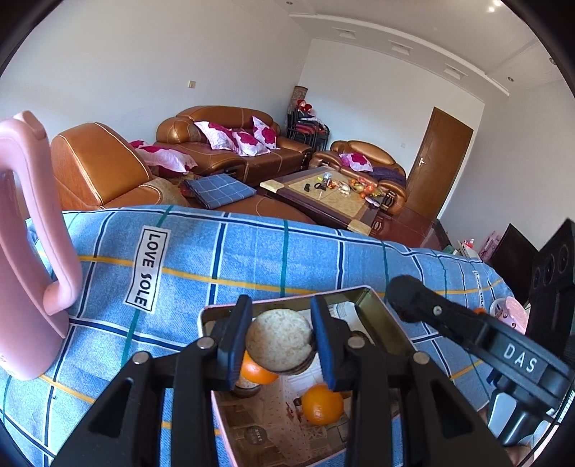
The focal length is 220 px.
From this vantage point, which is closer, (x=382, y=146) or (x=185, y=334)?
(x=185, y=334)

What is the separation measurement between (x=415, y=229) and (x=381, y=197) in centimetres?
151.3

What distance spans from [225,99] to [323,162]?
166.4 centimetres

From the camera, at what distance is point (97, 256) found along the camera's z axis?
7.60 inches

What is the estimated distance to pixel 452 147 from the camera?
9.118ft

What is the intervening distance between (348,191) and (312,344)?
5.935ft

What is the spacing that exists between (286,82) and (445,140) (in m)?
3.067

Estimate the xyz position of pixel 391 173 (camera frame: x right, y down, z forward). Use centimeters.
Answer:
(168.9, -110.9, 293.0)

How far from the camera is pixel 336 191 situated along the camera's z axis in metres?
1.676

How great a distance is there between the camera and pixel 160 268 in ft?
0.691

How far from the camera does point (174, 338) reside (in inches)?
7.21

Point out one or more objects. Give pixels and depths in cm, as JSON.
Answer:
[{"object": "open pink-rimmed metal tin", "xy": [381, 316], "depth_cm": 23.1}, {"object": "blue plaid cloth", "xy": [252, 259], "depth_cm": 25.0}]

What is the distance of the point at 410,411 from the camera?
46 millimetres

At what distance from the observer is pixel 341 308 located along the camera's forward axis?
26.1 cm

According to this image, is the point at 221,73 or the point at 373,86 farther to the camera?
the point at 373,86

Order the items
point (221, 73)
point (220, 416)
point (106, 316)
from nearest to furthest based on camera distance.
point (220, 416), point (106, 316), point (221, 73)

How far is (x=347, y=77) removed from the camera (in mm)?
3043

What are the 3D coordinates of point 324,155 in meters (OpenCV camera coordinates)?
(0.647, -1.333, 3.020)
